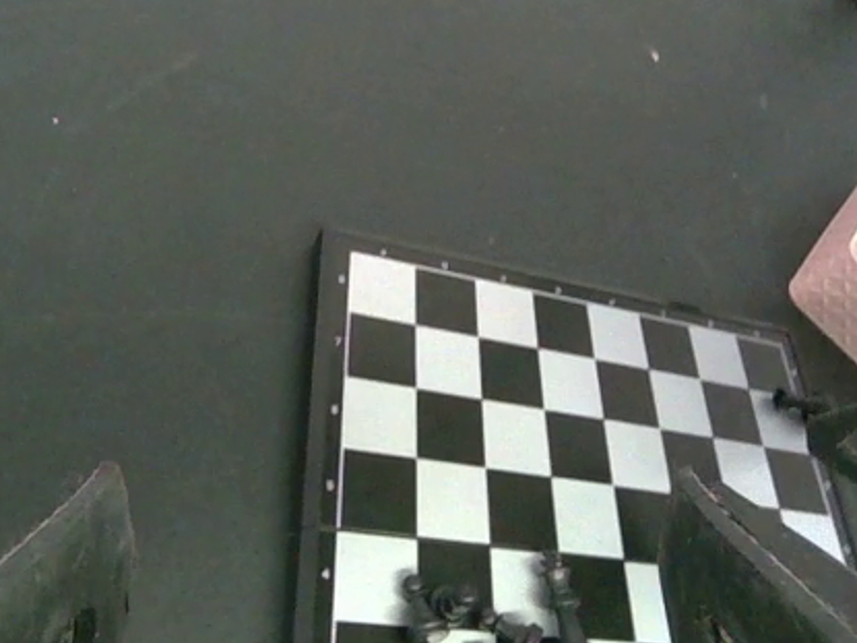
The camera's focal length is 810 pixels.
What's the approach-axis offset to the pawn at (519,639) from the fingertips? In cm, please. Approx. 13.3 cm
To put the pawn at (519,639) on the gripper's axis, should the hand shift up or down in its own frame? Down
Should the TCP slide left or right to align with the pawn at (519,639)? Right
